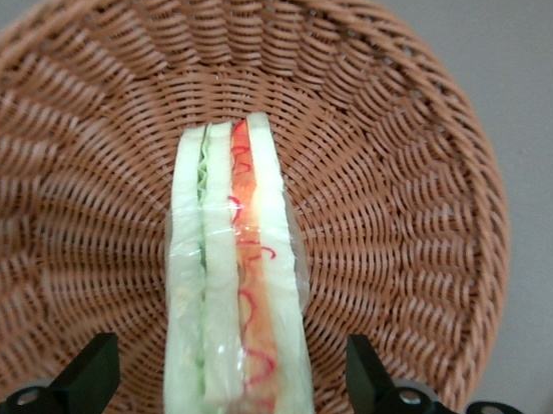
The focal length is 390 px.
(1) Along the gripper's pointing direction, how far is the fingertip plane from the basket weave at (x=392, y=202)?
1: 1.1 inches
2: 3.1 inches
3: 1.8 inches
4: 5.1 inches
Solution: 2
(2) Please find the distance between the sandwich at (x=231, y=292) and the gripper's fingertips.
1: 6.4 inches
2: 1.4 inches
3: 13.8 inches
4: 2.9 inches
Solution: 2
(3) Q: lateral offset of the basket weave at (x=392, y=202) from the end effector's fingertips.
1: left 3.5 inches
2: right 3.5 inches
Solution: 2
(4) In the wrist camera image, does the gripper need to move up or down to point straight at the basket weave at (x=392, y=202)?
1: down
2: up
Solution: 2
